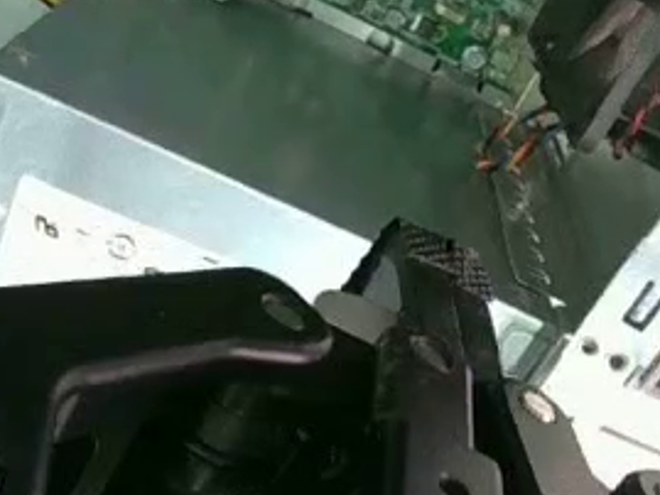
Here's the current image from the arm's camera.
Point (565, 388) lies at roughly 0.216 meters from the camera.
Measured point to point, point (565, 388) and point (305, 385) are 0.117 meters apart.
The range from the camera to point (87, 155) is 0.214 meters.
From where the picture was taken, point (531, 432) is about 0.120 meters away.
Subtracting the depth of point (305, 385) from that of point (222, 148) gives 0.111 meters.
The estimated depth of point (143, 234) from the camera is 0.221 meters.
The estimated distance from point (531, 432) to point (222, 148) is 0.125 meters.
Measured from the camera, point (609, 292) is 0.204 meters away.
